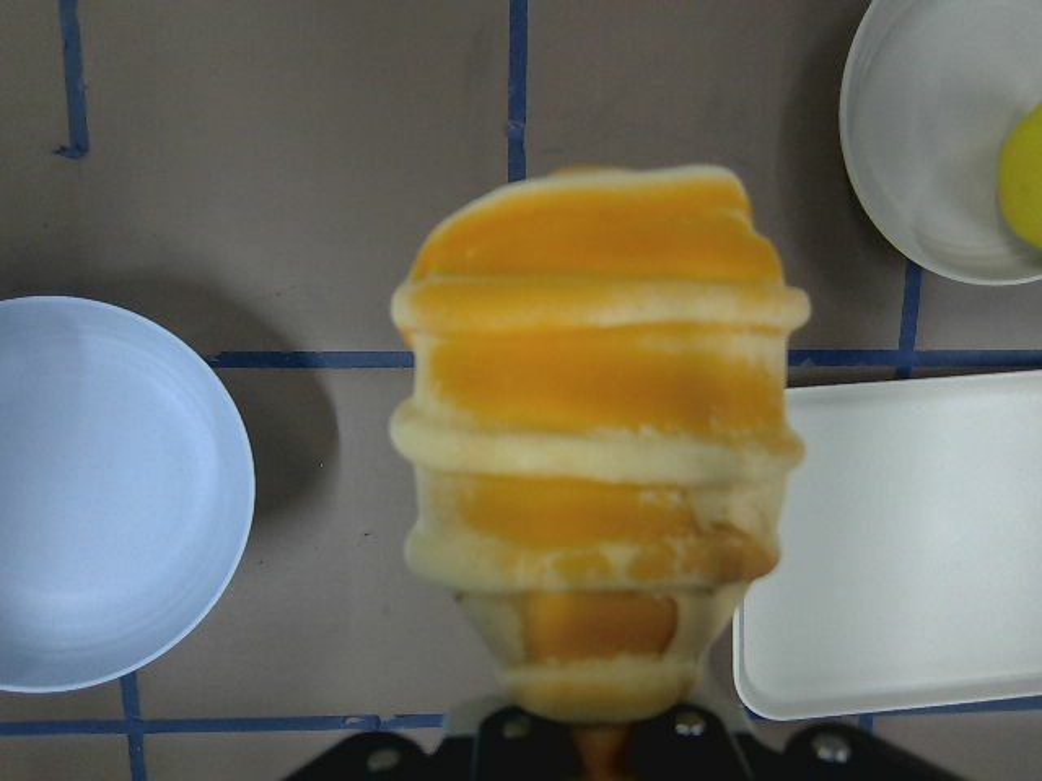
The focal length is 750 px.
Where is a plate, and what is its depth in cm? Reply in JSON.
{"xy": [127, 459], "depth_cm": 44.5}
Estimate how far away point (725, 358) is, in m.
0.106
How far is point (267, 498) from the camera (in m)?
0.459
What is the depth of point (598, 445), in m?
0.103
